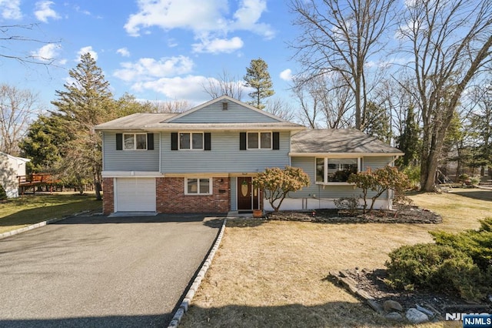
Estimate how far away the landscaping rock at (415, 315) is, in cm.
375.0
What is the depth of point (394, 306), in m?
4.000
